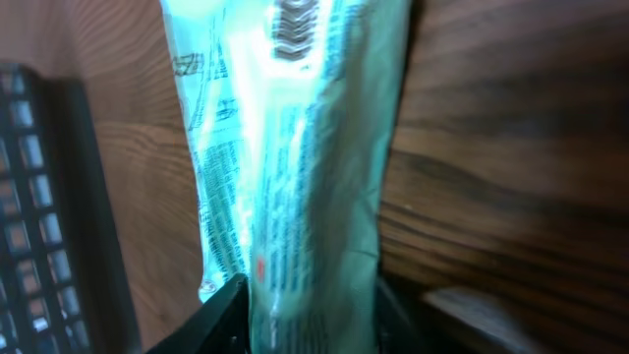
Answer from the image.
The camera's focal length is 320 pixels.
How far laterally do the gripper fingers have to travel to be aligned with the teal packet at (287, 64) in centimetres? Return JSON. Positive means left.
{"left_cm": 0.5}
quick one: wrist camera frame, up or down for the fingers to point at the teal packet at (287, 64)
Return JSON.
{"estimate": "up"}
